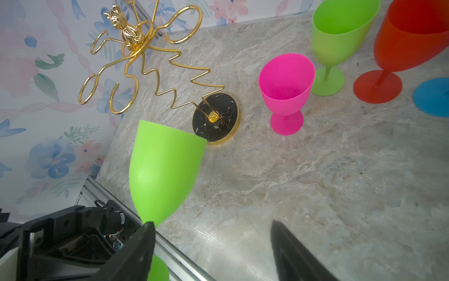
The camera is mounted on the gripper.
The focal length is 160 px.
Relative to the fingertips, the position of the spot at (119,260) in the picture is lower.
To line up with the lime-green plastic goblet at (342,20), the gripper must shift right.
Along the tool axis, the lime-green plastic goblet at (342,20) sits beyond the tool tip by 27.2 centimeters.
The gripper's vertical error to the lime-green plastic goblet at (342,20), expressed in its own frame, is 13.9 centimeters up.
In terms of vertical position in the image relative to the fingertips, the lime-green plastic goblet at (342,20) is further up.
